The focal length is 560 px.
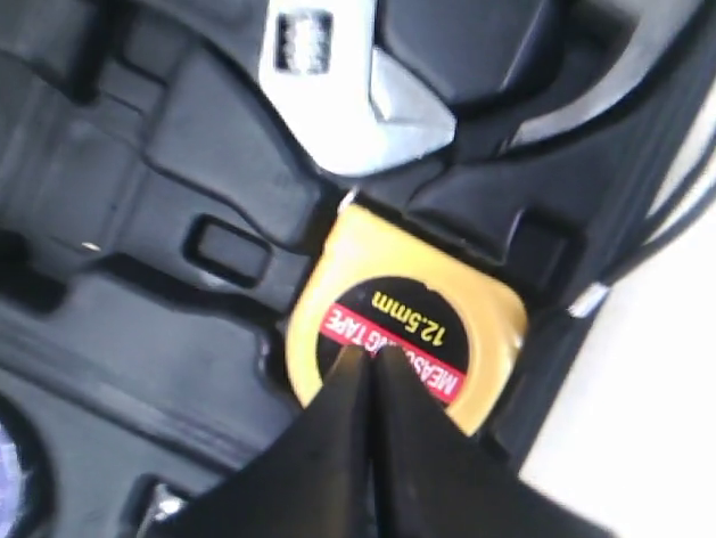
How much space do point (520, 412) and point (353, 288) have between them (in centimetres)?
5.4

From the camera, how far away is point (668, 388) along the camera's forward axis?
0.174 meters

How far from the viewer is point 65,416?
155 millimetres

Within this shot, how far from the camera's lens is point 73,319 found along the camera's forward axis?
14.9cm

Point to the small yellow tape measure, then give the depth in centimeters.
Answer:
[425, 315], 14.4 centimeters

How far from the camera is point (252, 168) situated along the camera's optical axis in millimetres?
144

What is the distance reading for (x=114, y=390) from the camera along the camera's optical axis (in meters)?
0.152

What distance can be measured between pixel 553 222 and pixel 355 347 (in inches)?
2.58

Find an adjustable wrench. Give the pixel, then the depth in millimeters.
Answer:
[334,87], 142 millimeters

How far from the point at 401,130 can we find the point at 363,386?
73 mm

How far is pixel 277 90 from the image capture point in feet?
0.470

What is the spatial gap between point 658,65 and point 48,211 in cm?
17.3

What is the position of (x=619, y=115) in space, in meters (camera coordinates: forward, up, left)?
(0.141, 0.039, -0.066)

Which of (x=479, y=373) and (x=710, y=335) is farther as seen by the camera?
(x=710, y=335)

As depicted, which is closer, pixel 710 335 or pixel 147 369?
pixel 147 369

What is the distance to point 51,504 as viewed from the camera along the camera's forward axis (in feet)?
0.525

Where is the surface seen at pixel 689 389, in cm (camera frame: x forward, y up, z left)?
(17.3, -3.6, -10.0)

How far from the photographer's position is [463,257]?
0.480 ft
